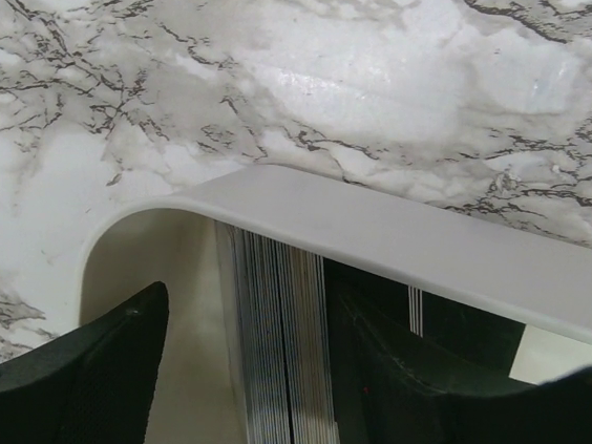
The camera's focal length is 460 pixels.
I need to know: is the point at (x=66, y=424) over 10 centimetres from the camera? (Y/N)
N.
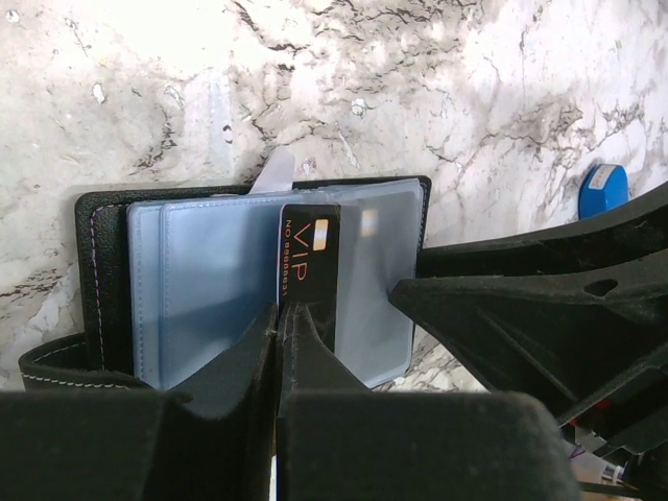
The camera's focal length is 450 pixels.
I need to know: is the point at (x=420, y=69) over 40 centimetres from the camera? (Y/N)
N.
